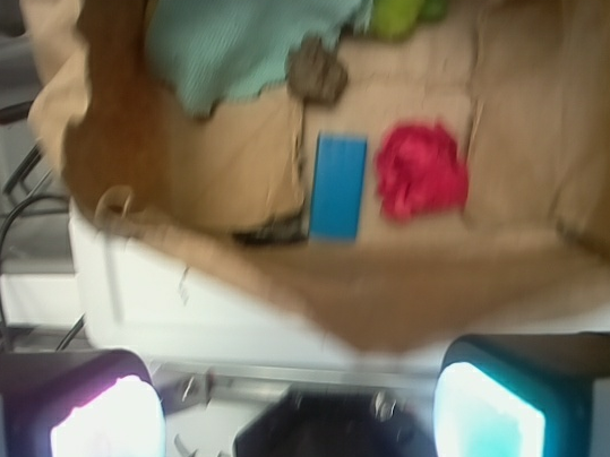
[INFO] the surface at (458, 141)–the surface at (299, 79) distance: 10.5 centimetres
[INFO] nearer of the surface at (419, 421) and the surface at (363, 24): The surface at (363, 24)
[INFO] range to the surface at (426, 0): 20.7 centimetres
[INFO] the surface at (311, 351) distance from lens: 25.4 centimetres
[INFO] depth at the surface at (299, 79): 21.4 centimetres
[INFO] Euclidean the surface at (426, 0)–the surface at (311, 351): 22.5 centimetres
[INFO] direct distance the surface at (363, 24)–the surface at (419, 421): 25.4 centimetres
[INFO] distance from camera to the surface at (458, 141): 23.5 centimetres
